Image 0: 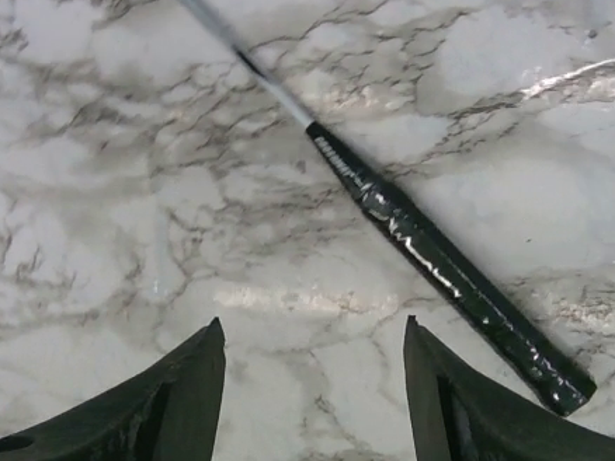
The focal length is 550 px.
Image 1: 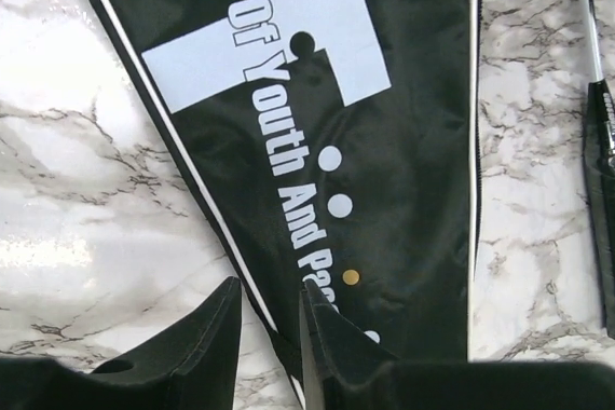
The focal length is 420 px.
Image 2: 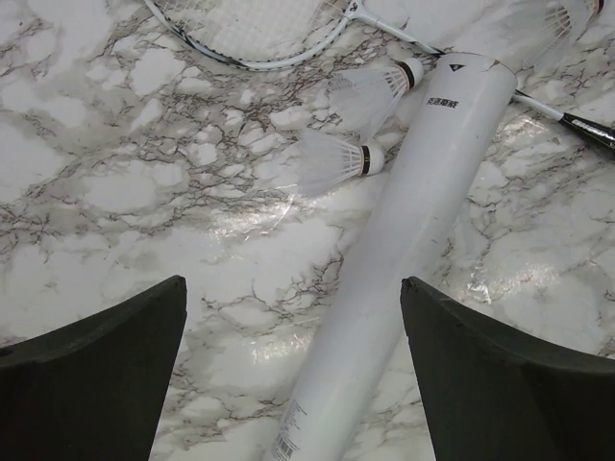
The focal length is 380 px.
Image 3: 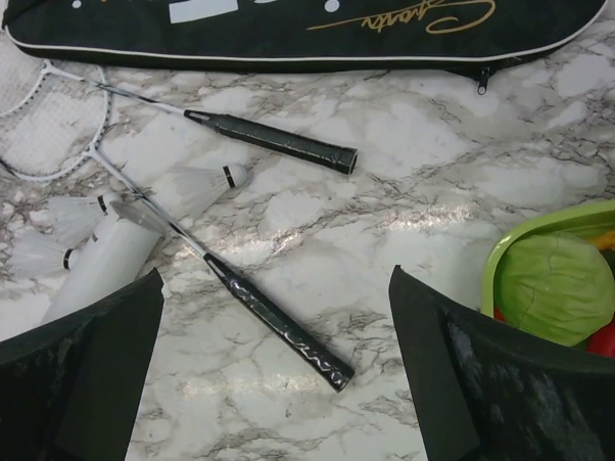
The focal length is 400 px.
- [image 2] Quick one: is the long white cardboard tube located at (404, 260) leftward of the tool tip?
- No.
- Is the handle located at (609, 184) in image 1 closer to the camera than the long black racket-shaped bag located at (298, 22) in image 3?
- Yes.
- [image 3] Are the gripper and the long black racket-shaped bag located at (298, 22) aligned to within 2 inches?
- No.
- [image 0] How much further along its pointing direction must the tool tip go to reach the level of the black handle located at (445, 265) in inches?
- Around 4.3 inches.
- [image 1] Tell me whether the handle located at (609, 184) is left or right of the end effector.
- Right.
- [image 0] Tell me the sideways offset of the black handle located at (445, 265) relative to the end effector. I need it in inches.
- Right: 2.6 inches.
